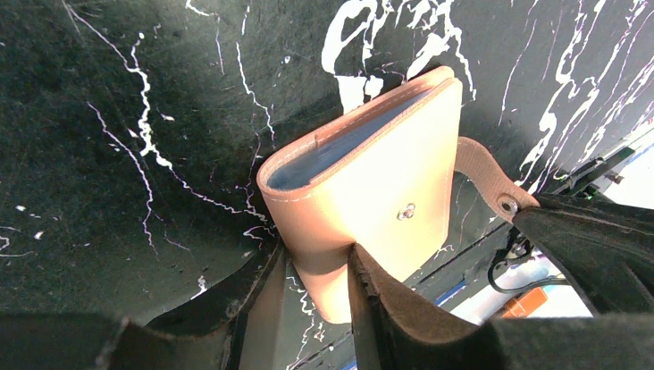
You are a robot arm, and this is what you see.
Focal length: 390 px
Query: what's the real distance the point at <423, 8> to the point at <390, 158>
Result: Approximately 4.6 cm.
Query: At what distance from the camera does the point at <423, 8> appear?
Result: Approximately 11.8 cm.
Query: How far is the point at <438, 162> from where the picture was taken?
Result: Approximately 14.9 cm.
Query: Tell me: the point at <372, 146> or the point at <515, 248>, which is nearer the camera?
Result: The point at <372, 146>.
Query: Let me know the depth of the point at <390, 158>.
Result: Approximately 12.4 cm.
